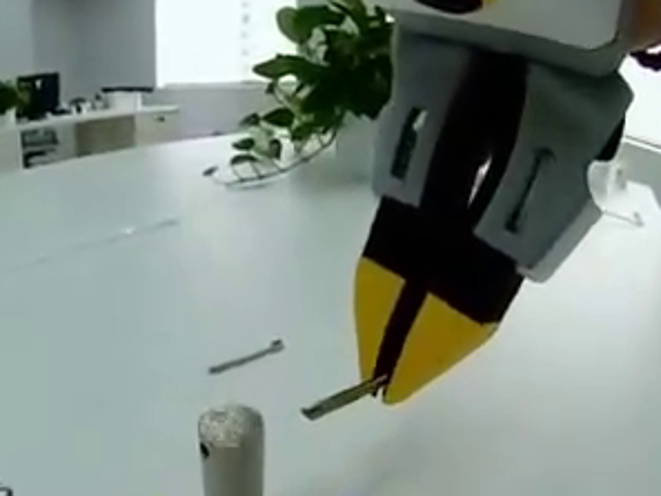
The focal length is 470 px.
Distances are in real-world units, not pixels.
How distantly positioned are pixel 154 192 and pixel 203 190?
0.242 feet

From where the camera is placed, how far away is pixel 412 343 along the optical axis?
0.151 meters

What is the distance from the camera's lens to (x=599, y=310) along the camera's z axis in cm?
39.5

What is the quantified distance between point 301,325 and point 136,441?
0.148 m

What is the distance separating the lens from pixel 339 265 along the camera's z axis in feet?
1.411

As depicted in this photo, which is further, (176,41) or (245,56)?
(176,41)

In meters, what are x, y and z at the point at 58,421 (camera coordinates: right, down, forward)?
(-0.135, 0.087, 0.198)

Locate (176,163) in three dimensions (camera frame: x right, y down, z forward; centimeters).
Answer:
(-29.9, -17.4, 89.6)

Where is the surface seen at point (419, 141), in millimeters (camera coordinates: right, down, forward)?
(30, -35, 151)

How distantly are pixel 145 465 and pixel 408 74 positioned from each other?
0.631 ft

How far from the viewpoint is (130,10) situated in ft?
13.821

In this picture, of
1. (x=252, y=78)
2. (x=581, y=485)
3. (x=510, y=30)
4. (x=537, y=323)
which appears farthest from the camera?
(x=252, y=78)

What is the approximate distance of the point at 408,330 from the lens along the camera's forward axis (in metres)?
0.158

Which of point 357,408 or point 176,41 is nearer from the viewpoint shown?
point 357,408

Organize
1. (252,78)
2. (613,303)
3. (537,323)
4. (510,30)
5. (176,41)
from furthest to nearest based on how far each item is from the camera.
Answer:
1. (176,41)
2. (252,78)
3. (613,303)
4. (537,323)
5. (510,30)

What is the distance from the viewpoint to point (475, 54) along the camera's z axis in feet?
0.446

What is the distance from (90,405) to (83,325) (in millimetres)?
92

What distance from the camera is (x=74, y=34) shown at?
4.759 m

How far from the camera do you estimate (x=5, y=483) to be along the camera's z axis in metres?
0.151

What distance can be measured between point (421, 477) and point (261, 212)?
0.432 meters

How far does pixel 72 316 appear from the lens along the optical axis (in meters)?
0.299

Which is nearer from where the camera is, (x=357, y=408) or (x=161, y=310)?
(x=357, y=408)

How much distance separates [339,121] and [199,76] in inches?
138.47
